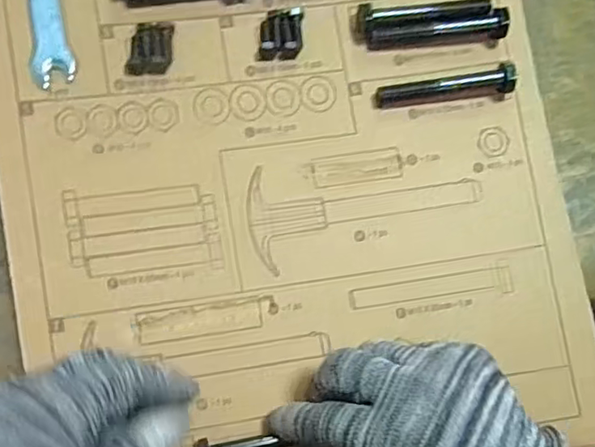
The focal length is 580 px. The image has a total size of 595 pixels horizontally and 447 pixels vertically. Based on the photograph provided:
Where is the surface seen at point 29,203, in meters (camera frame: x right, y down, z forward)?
(-0.139, -0.008, 0.301)

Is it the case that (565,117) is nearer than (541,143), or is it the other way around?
(541,143)

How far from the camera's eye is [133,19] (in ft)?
1.109

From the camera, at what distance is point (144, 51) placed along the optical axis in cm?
33.0

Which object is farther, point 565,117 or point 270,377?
point 565,117

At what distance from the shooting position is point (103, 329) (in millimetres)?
290

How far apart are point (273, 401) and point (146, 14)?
22.1 cm

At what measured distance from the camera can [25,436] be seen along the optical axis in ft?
0.649

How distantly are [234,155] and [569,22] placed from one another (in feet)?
0.770

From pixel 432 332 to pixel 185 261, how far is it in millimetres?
139

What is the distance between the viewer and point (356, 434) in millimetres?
236

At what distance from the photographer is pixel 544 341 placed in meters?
0.318

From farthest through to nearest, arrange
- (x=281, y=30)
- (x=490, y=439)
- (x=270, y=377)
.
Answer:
(x=281, y=30) > (x=270, y=377) > (x=490, y=439)

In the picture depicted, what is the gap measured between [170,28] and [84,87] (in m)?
0.057

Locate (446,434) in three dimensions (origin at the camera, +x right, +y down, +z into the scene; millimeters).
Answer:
(60, 86, 225)

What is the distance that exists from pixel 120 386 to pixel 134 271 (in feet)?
0.279

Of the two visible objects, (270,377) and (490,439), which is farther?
(270,377)

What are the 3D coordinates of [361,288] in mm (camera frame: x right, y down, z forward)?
(34, 38, 316)

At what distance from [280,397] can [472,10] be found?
237mm

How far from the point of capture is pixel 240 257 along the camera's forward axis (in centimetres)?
31.2

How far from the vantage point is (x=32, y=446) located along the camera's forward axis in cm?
19.7

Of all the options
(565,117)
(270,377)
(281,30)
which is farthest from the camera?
(565,117)

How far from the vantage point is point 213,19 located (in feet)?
1.132
